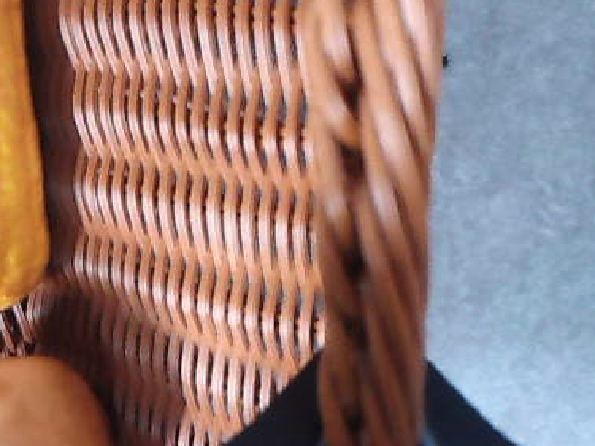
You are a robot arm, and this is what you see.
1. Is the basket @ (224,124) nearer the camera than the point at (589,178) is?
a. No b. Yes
b
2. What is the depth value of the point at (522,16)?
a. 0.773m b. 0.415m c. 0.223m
c
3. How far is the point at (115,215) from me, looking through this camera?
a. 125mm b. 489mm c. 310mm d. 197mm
d
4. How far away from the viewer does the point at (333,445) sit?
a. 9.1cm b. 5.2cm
a
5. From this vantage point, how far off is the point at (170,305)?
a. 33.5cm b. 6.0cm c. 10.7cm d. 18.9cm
d
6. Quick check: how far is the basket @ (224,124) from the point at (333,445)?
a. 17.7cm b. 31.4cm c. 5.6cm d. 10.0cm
d
